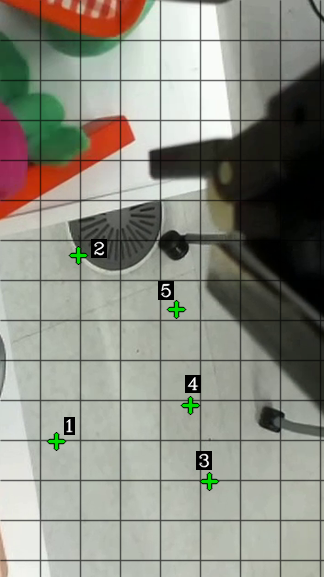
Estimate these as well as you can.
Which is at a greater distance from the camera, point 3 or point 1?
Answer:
Point 3 is more distant.
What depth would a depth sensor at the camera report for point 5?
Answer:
149cm.
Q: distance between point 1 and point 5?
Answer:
About 37cm.
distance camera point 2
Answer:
Estimated at 132cm.
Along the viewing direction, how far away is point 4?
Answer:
About 156cm.
